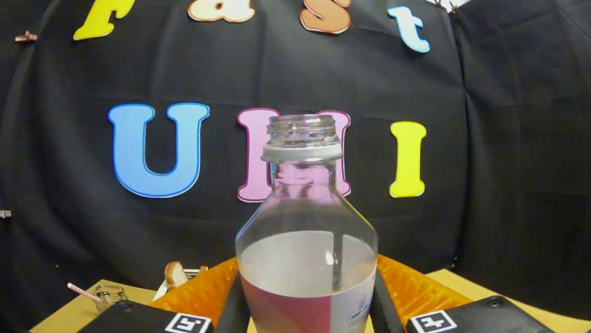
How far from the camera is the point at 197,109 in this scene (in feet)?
2.226

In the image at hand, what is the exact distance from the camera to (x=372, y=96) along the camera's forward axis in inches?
32.83

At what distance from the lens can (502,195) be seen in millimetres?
837

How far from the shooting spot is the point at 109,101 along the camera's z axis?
60.6 centimetres

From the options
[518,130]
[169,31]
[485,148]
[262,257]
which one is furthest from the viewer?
[485,148]

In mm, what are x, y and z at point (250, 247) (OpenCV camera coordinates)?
(-19, 38, 103)

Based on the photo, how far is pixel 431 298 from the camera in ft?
0.282

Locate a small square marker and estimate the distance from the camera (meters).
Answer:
(188, 325), 0.069 meters

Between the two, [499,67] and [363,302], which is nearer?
[363,302]

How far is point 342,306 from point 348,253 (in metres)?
0.028

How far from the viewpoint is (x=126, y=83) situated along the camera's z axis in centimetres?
61.9

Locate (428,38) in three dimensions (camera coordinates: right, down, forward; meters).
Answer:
(0.589, -0.649, 0.934)

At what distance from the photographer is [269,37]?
0.737 metres

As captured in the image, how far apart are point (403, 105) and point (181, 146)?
753mm

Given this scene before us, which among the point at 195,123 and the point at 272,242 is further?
the point at 195,123

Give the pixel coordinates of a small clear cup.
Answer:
(108,295)

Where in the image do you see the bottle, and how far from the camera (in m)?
[307, 265], 0.092 m

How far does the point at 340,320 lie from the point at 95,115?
81.7cm

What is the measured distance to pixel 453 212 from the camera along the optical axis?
3.108 ft

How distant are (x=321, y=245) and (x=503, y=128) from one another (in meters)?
1.144
